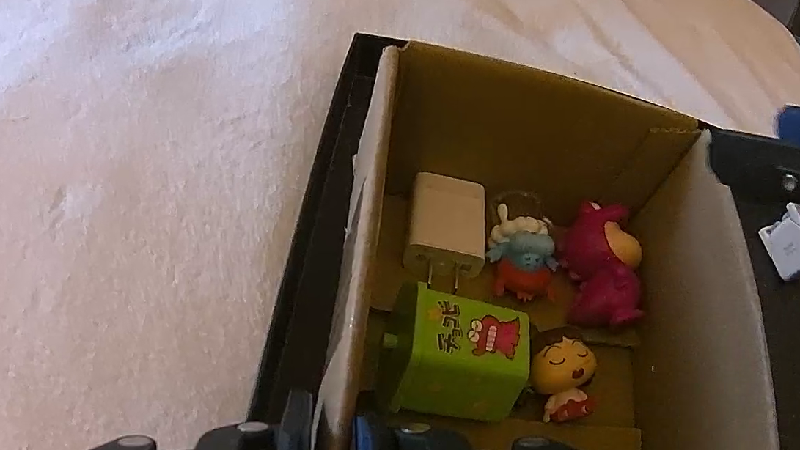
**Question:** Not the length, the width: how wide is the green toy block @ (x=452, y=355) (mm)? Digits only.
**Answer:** 59

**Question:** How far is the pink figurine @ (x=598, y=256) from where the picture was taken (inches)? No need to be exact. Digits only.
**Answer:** 10

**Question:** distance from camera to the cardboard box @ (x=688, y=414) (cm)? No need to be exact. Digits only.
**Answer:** 19

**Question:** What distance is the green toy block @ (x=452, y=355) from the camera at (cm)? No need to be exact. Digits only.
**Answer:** 20

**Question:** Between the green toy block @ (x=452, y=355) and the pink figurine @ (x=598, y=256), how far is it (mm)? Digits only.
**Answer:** 105

